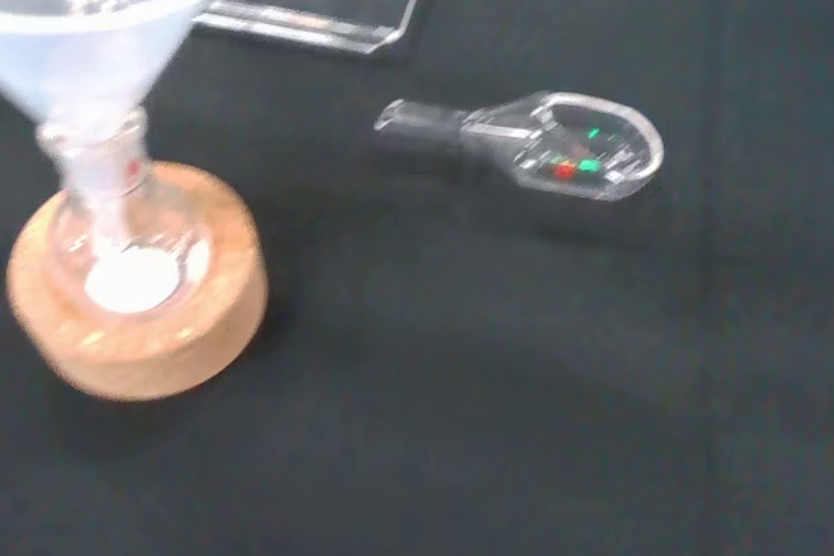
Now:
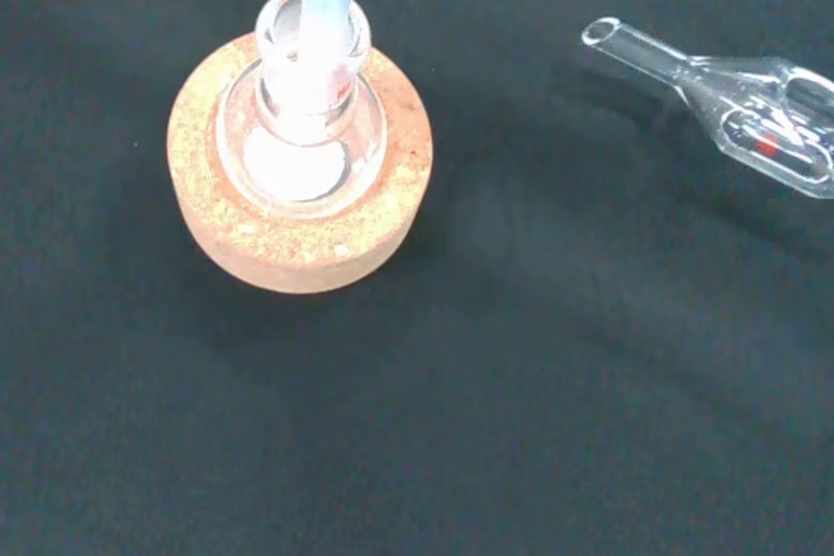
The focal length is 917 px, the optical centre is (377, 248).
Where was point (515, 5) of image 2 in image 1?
[319, 118]
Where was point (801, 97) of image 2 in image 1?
[571, 119]
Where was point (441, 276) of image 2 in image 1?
[300, 347]
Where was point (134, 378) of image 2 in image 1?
[19, 513]
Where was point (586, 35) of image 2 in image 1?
[377, 123]
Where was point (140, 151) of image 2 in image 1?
[0, 313]
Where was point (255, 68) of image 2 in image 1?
[73, 197]
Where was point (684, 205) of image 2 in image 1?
[506, 235]
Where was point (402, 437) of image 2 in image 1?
[291, 499]
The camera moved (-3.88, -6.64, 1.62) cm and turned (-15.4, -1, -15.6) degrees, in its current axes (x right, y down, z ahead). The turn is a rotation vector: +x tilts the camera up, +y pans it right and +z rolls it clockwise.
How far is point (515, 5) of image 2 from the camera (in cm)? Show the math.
Same point in image 1: (319, 118)
Lens distortion: small
Without the rotation = (319, 118) rotated by (15.4, 1, 15.6) degrees = (406, -157)
Disparity in y = -157 - 5 = -162 px
Pixels from centre = -157 - 248 = -405 px
Depth = (focal length × move down - pixels from centre × move ahead) / disparity = (917 × (-6.64) - (-405) × 1.62) / (-162) = (-6088.88 - (-656.1)) / (-162) = -5432.78 / (-162) = 33.5 cm
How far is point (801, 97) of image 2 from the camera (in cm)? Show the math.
Same point in image 1: (571, 119)
Lens distortion: small
Without the rotation = (571, 119) rotated by (15.4, 1, 15.6) degrees = (667, -81)
Disparity in y = -81 - 97 = -178 px
Pixels from centre = -81 - 248 = -329 px
Depth = (focal length × move down - pixels from centre × move ahead) / disparity = (917 × (-6.64) - (-329) × 1.62) / (-178) = (-6088.88 - (-532.98)) / (-178) = -5555.9 / (-178) = 31.2 cm
